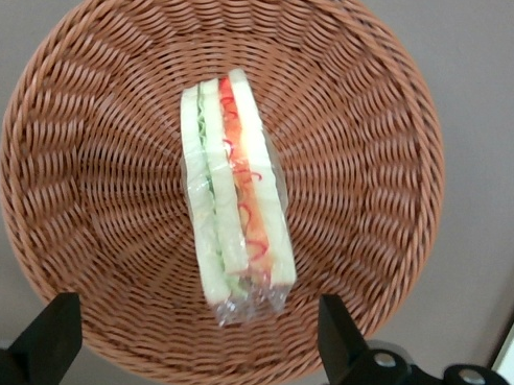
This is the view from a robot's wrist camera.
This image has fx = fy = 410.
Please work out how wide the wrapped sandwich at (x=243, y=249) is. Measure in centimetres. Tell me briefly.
I'd say 4.9 cm.
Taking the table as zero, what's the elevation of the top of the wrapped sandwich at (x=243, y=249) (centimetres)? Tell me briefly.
Its top is 13.3 cm up.
